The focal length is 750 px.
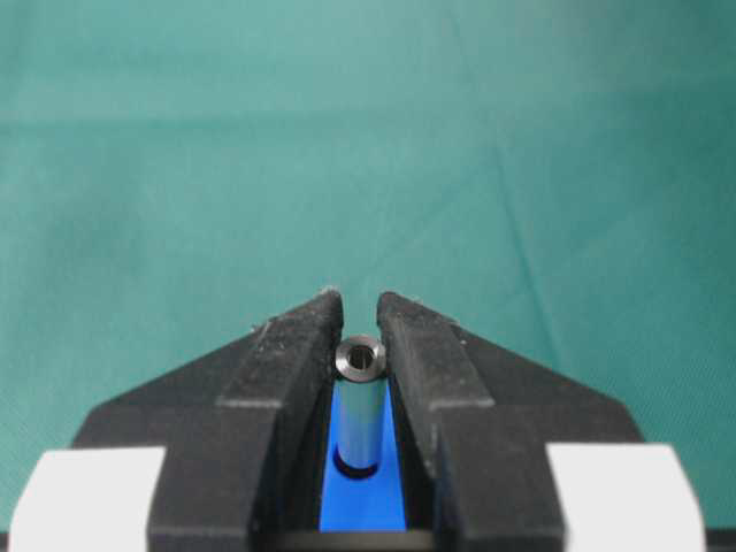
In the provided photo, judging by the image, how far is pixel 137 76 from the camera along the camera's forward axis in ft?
1.125

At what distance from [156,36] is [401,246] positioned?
0.166 metres

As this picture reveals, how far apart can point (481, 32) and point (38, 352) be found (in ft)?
0.837

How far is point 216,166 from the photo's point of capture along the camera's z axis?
31.6cm

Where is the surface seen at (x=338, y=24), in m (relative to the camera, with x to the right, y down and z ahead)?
(-0.012, -0.130, 0.371)

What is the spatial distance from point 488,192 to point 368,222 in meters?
0.054

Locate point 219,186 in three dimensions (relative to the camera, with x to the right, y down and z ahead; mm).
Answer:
(-60, -41, 310)

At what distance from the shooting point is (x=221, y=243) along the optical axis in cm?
29.4

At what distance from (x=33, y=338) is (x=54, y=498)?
0.715 feet

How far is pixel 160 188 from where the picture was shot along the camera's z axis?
0.308m

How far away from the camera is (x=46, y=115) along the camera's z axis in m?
0.326

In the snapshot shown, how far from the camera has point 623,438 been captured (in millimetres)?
77

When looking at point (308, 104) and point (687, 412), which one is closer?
point (687, 412)

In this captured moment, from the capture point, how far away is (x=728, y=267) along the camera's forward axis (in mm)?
304

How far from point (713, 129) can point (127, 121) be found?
267 mm

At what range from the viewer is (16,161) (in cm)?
31.1

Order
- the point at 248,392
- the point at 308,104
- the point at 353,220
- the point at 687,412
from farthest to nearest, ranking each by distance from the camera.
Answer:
1. the point at 308,104
2. the point at 353,220
3. the point at 687,412
4. the point at 248,392

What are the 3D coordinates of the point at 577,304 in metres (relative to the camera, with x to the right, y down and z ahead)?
(0.083, 0.007, 0.289)

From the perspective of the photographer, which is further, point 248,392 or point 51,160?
point 51,160

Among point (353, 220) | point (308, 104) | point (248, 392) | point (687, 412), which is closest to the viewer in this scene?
point (248, 392)

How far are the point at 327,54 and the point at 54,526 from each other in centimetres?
32.2

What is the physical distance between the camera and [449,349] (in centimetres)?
10.8

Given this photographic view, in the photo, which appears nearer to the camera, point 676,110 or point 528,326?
point 528,326
